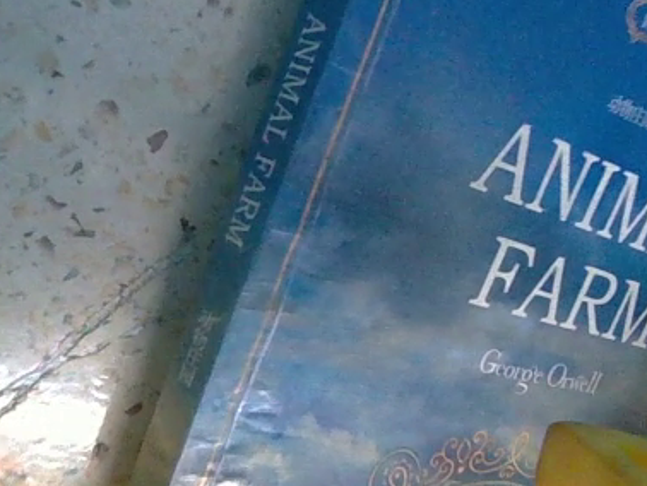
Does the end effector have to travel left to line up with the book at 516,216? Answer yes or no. No
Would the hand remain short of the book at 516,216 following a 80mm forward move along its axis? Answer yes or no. No
